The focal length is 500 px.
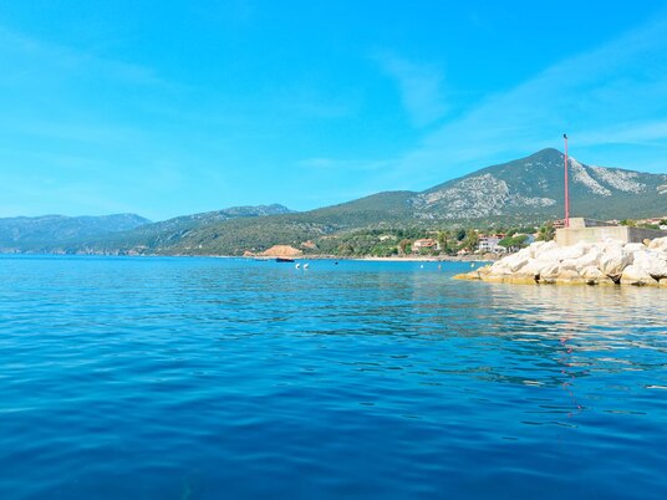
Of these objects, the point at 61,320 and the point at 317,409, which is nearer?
the point at 317,409

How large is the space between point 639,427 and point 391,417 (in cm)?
447

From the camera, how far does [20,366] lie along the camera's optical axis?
45.6 ft

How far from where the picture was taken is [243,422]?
925 centimetres

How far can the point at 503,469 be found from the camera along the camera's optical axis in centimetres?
714

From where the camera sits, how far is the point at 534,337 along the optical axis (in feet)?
65.9

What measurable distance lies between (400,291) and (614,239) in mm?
31536

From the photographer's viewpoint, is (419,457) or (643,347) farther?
(643,347)

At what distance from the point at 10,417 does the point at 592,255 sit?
5984 centimetres

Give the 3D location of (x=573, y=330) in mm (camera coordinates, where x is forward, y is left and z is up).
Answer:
(22203, -10500, -3522)

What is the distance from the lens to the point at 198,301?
3493 cm

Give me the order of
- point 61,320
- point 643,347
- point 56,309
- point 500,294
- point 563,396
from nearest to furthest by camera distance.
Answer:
point 563,396, point 643,347, point 61,320, point 56,309, point 500,294

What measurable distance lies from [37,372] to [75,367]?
92 cm

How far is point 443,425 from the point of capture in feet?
29.8

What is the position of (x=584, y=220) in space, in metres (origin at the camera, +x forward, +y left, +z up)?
(67.81, -33.56, 3.90)

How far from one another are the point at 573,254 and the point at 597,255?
124 inches

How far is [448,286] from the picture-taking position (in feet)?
178

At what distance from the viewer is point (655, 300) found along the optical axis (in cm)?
3708

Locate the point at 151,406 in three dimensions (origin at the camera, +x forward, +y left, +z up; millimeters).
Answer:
(10277, 3723, -3190)

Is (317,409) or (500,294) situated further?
(500,294)

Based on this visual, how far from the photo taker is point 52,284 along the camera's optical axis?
50.7m

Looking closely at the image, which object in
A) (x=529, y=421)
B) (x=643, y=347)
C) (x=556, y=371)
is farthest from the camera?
(x=643, y=347)

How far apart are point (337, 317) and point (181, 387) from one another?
15.4 metres
